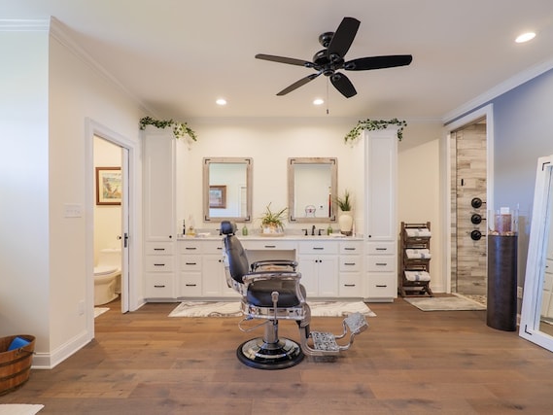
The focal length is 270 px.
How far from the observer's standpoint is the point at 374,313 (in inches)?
133

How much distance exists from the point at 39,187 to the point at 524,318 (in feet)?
14.8

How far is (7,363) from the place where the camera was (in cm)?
179

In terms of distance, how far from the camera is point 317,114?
13.5 feet

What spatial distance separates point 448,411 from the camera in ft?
5.69

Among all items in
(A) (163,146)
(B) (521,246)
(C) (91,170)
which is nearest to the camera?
(C) (91,170)

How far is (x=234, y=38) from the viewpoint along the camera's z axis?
229cm

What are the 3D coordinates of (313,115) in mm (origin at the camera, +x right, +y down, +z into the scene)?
(555, -1398, 4163)

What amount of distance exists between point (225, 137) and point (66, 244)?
2.61 meters

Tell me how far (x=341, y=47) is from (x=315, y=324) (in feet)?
8.80

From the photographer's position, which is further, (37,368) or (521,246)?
(521,246)

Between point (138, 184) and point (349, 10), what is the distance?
9.81 ft

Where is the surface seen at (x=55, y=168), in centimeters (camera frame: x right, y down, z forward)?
(-177, -31, 216)

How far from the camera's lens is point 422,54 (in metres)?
2.59

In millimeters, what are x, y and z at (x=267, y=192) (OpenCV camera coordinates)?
(-140, -227, 4263)

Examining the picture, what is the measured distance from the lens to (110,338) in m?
2.66

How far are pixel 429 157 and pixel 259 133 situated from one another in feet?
8.69

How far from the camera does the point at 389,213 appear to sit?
12.4ft

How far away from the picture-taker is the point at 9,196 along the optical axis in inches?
81.1

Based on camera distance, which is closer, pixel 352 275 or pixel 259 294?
pixel 259 294

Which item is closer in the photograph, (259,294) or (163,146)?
(259,294)

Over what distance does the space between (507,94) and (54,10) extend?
4.45 metres

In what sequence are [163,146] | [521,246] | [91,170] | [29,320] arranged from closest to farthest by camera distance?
[29,320], [91,170], [521,246], [163,146]
